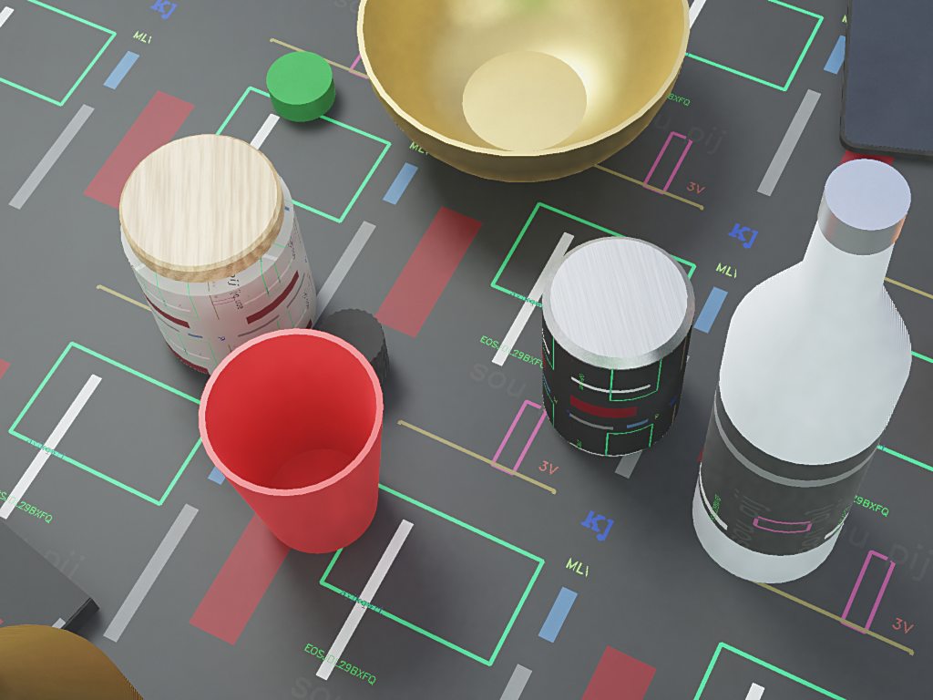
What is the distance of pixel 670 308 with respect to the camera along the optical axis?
76.0 centimetres

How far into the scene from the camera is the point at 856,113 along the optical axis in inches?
36.68

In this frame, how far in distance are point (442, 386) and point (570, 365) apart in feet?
0.40

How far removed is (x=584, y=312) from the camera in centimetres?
76.2

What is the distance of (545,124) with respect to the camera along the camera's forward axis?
0.94 metres

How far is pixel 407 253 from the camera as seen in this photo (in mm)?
911

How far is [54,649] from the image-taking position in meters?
0.55

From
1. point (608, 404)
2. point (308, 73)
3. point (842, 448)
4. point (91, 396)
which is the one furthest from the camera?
point (308, 73)

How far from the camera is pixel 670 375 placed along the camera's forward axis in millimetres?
779

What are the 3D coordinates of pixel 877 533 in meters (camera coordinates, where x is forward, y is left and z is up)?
(0.818, -0.213, -0.095)

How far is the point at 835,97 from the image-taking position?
3.109 feet

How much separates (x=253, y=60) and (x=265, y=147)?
0.218ft

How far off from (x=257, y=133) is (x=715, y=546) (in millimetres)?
375

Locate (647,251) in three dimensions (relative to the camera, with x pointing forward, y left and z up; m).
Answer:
(0.776, -0.089, 0.048)

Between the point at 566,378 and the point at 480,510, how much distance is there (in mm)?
97

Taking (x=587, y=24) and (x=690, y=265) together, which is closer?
(x=690, y=265)

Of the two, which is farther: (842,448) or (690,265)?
(690,265)
